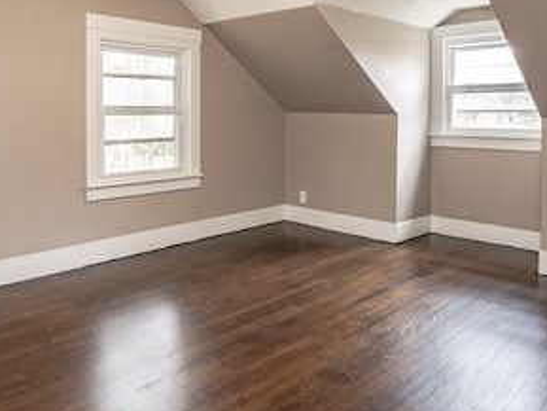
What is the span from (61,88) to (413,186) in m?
3.45

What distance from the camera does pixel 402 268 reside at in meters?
4.63

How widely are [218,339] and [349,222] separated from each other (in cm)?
287

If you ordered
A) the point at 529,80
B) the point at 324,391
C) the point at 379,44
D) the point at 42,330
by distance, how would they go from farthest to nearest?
1. the point at 379,44
2. the point at 529,80
3. the point at 42,330
4. the point at 324,391

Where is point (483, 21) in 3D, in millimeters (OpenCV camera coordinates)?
(1968, -1747, 5172)

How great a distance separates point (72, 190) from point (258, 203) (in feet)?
7.37

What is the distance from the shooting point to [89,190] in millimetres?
4330

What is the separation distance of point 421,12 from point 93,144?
326 centimetres

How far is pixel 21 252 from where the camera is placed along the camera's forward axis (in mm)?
3993

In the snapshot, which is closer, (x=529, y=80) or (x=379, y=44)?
(x=529, y=80)

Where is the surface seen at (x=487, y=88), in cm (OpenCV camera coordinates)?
(203, -114, 534)

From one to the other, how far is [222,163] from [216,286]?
179 cm

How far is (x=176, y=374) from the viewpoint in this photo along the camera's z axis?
2759 millimetres

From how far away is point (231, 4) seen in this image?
4.64 m

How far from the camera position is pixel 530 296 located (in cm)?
405

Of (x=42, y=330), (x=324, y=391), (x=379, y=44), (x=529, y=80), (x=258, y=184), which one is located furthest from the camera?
(x=258, y=184)

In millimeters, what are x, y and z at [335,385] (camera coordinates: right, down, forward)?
(274, 816, 2732)

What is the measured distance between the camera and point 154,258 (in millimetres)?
4702

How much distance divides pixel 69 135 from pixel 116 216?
83 centimetres

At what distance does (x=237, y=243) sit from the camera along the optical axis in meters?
5.28

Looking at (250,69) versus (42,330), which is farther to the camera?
(250,69)

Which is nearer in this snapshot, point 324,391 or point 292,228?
point 324,391

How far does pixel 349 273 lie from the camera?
14.6ft
